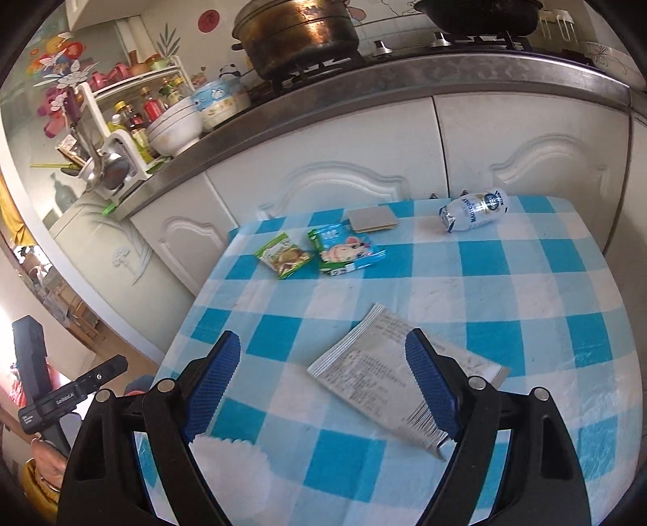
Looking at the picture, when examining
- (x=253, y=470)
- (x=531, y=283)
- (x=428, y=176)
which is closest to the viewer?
(x=253, y=470)

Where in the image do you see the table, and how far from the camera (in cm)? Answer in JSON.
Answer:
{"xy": [525, 291], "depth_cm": 19.1}

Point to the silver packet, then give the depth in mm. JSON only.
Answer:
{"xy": [375, 372], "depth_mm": 187}

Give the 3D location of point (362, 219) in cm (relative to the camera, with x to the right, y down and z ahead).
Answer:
(5.0, -6.7, 33.5)

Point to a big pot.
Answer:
(299, 32)

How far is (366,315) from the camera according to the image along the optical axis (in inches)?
9.72

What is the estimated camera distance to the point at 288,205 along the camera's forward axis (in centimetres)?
43.5

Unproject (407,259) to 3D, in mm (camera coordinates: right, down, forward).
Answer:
(95, -10, 280)

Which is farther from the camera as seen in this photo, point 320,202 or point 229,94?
point 229,94

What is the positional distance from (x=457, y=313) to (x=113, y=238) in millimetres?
913

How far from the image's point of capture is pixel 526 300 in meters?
0.18

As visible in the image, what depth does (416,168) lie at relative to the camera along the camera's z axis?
331 millimetres

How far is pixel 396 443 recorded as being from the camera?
0.15 metres

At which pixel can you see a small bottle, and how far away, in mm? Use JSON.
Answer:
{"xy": [473, 211], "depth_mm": 249}

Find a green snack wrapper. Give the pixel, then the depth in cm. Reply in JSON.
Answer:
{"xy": [282, 255], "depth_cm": 33.0}

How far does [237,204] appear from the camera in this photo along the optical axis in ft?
1.50

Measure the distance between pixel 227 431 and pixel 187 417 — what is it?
18.7 cm

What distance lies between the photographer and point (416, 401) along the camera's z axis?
0.15m

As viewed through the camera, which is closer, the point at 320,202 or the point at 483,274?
the point at 483,274

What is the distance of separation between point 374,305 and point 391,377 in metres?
0.09

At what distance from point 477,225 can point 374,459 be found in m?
0.27

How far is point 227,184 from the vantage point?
0.43 m

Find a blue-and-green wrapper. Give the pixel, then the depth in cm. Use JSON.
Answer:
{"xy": [348, 251], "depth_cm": 30.0}
